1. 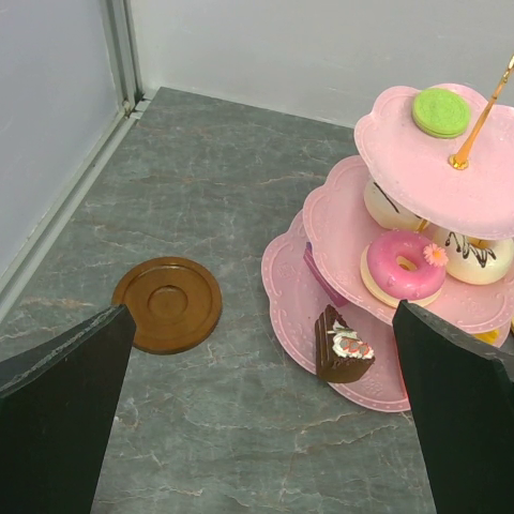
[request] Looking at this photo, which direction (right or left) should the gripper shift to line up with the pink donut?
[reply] right
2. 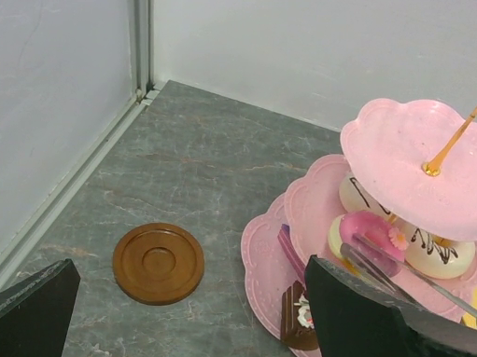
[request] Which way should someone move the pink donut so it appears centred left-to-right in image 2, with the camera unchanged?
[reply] left
